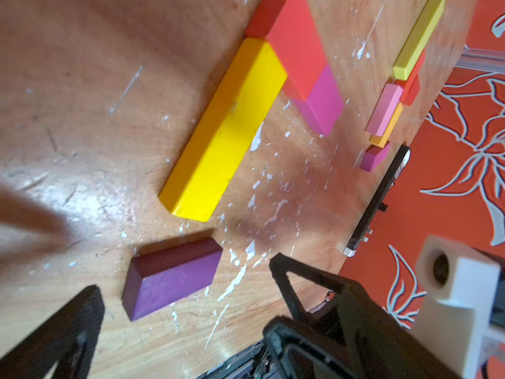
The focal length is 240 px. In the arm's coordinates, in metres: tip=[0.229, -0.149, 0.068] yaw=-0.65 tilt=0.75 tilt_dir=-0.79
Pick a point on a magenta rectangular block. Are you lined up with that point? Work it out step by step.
Magenta rectangular block: at (168, 274)
Where the gripper would land, going straight down: (152, 221)
Gap right in the image ≈ -0.002 m
Gap up in the image ≈ -0.025 m
Image right, in the arm's axes = (cos(yaw), sin(yaw)) = (cos(-0.65), sin(-0.65)) = (0.796, -0.605)
Image up, in the arm's axes = (-sin(yaw), cos(yaw)) = (0.605, 0.796)
Move = gap right × image right + gap up × image up = -0.002 × (0.796, -0.605) + (-0.025) × (0.605, 0.796) = (-0.017, -0.019) m
Goal = tip + move = (0.229, -0.149) + (-0.017, -0.019) = (0.212, -0.168) m
Distance to move = √((-0.017)² + (-0.019)²) = 0.025 m
Lined up (within 0.02 m)? 0.025 ≥ 0.02, so no
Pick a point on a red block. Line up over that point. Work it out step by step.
Red block: at (281, 23)
Where the gripper would land, going straight down: (152, 221)
Gap right in the image ≈ 0.073 m
Gap up in the image ≈ 0.083 m
Image right, in the arm's axes = (cos(yaw), sin(yaw)) = (cos(-0.65), sin(-0.65)) = (0.796, -0.605)
Image up, in the arm's axes = (-sin(yaw), cos(yaw)) = (0.605, 0.796)
Move = gap right × image right + gap up × image up = 0.073 × (0.796, -0.605) + 0.083 × (0.605, 0.796) = (0.108, 0.022) m
Goal = tip + move = (0.229, -0.149) + (0.108, 0.022) = (0.337, -0.127) m
Distance to move = √(0.108² + 0.022²) = 0.110 m
Lined up before moving (within 0.02 m)? 0.110 ≥ 0.02, so no
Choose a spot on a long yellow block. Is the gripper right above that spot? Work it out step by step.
Long yellow block: at (378, 142)
Where the gripper would land, going straight down: (152, 221)
Gap right in the image ≈ 0.334 m
Gap up in the image ≈ -0.071 m (as if seen from straight overhead; perspective puts the point's pixel above the landing spot)
Image right, in the arm's axes = (cos(yaw), sin(yaw)) = (cos(-0.65), sin(-0.65)) = (0.796, -0.605)
Image up, in the arm's axes = (-sin(yaw), cos(yaw)) = (0.605, 0.796)
Move = gap right × image right + gap up × image up = 0.334 × (0.796, -0.605) + (-0.071) × (0.605, 0.796) = (0.223, -0.259) m
Goal = tip + move = (0.229, -0.149) + (0.223, -0.259) = (0.452, -0.408) m
Distance to move = √(0.223² + (-0.259)²) = 0.342 m
Lined up (within 0.02 m)? 0.342 ≥ 0.02, so no
